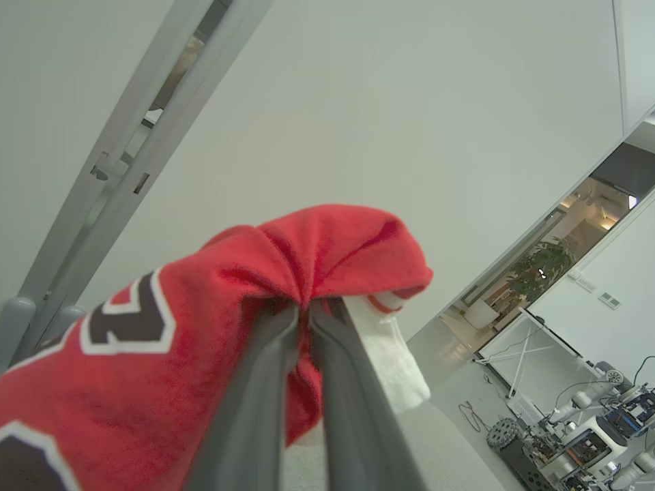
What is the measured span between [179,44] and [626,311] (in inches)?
145.49

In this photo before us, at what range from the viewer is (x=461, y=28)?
1.766 feet

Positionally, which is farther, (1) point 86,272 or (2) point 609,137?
(2) point 609,137

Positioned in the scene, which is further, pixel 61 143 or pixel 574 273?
pixel 574 273

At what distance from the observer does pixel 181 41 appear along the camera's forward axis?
0.377m

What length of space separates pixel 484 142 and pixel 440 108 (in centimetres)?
16.9

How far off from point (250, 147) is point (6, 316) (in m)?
0.460

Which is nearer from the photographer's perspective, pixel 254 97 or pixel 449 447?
pixel 254 97

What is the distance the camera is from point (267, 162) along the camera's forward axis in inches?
20.58

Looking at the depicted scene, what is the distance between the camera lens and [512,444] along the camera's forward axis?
190.3 centimetres

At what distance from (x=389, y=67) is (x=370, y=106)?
0.062 metres

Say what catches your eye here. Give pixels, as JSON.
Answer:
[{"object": "jersey", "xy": [127, 382]}]

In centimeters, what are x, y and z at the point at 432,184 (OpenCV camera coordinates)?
(22.0, -12.9, 73.3)

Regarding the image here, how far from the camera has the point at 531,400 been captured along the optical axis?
3063mm

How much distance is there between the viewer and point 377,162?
0.627 metres

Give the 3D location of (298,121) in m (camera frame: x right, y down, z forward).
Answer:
(-0.044, -0.188, 0.504)

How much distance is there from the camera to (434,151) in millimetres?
675

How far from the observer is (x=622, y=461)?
5.438 feet
